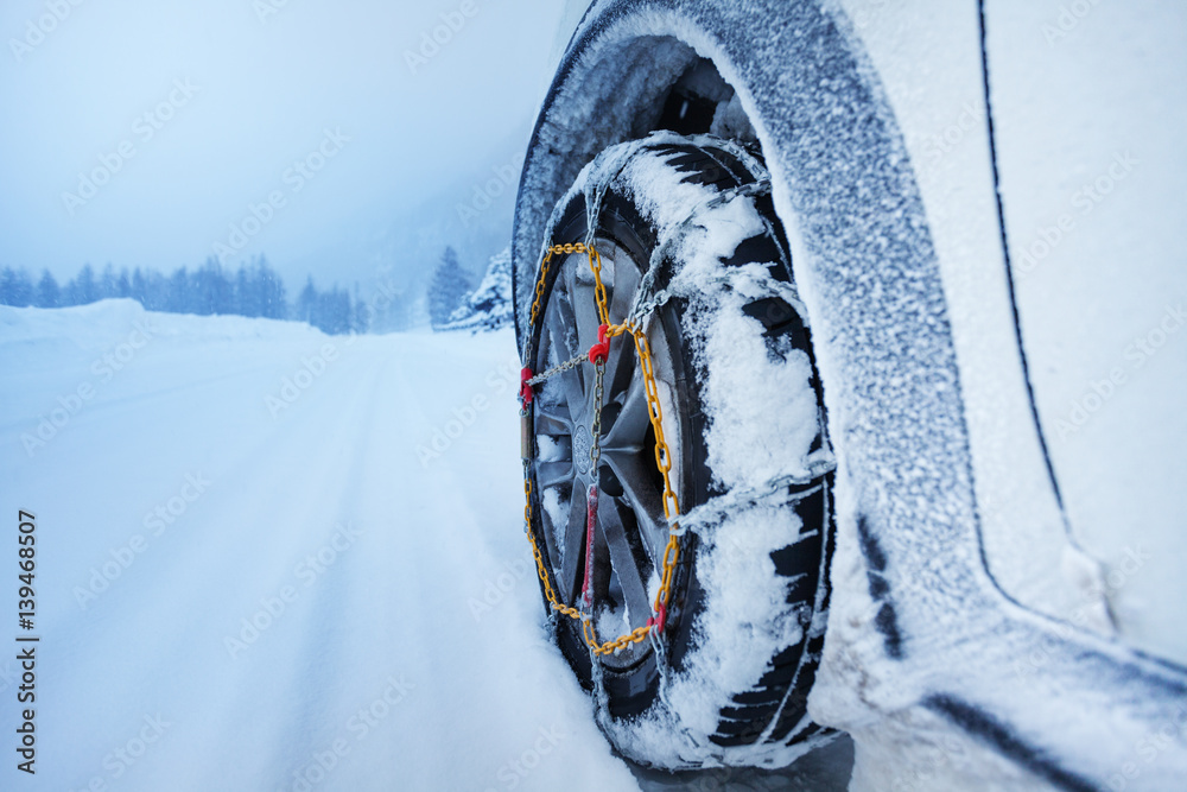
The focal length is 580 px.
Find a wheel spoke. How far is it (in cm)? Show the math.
Pixel: (624, 557)
Edge pixels: (603, 493), (643, 618)
Span in pixels = √((643 - 603)² + (618 - 493)²) = 131 px
True span ≈ 16.5 cm
Distance from the camera = focal length × true span / span in pixels = 580 × 16.5 / 131 = 73.1 cm
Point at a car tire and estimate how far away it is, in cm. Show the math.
Pixel: (715, 456)
Edge pixels: (658, 133), (710, 765)
Span in pixels = √((710 - 658)² + (765 - 133)²) = 634 px
True span ≈ 58.9 cm
Distance from the camera = focal length × true span / span in pixels = 580 × 58.9 / 634 = 53.9 cm
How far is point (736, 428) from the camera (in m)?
0.494
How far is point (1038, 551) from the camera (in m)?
0.341
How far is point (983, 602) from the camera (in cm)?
35.9
